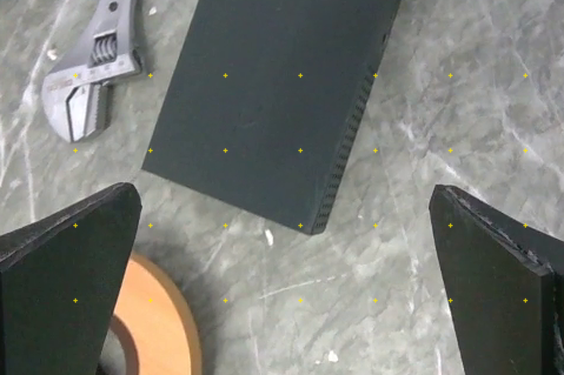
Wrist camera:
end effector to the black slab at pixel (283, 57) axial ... 111 millimeters.
